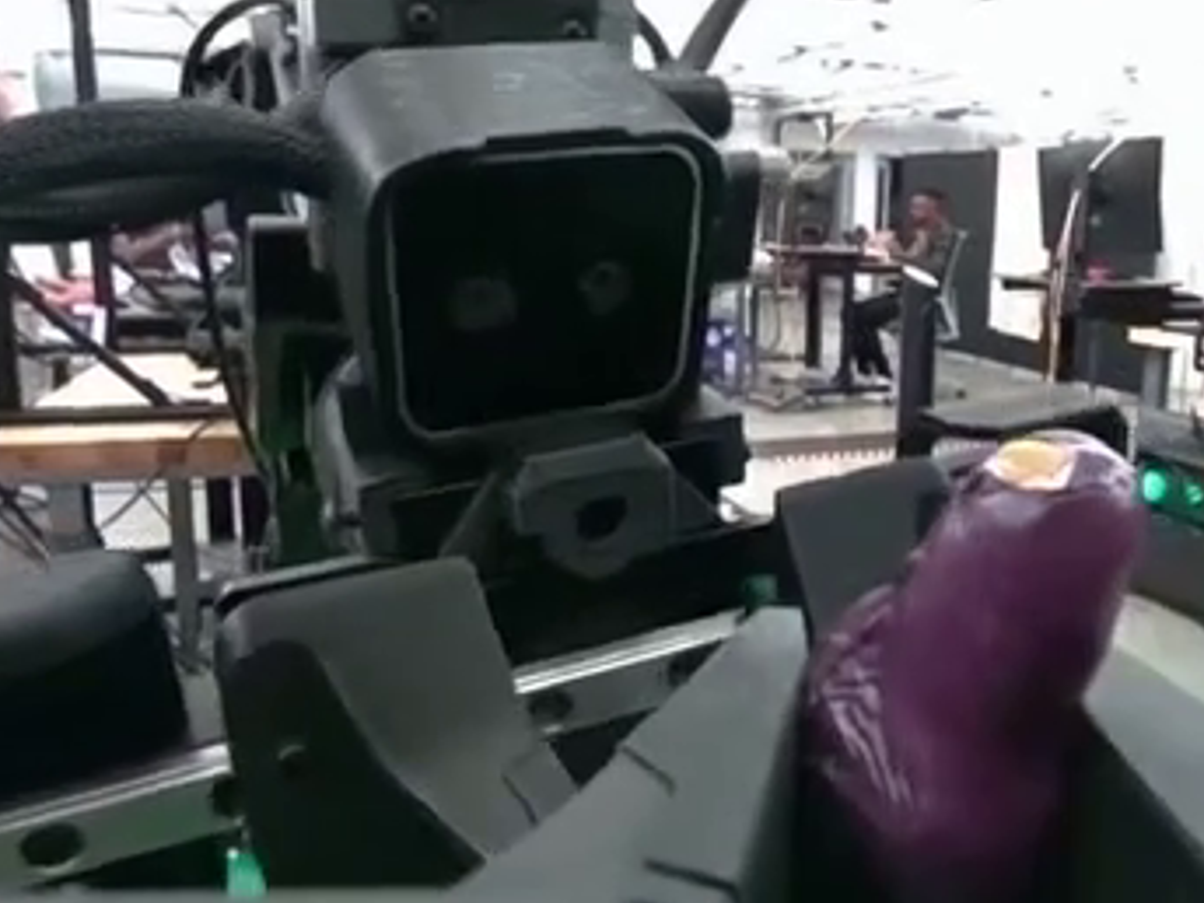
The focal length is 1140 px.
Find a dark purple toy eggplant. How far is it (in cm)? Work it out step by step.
Position in the image: (957, 663)
Opposite edges: (884, 897), (1027, 439)
Span in the image = √((1027 − 884)² + (897 − 439)²) = 480 px
Physical span ≈ 3.6 cm
Depth = focal length × physical span / span in the image = 1140 × 3.6 / 480 = 8.6 cm
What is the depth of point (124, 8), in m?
4.290
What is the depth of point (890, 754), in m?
0.084
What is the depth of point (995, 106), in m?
5.351
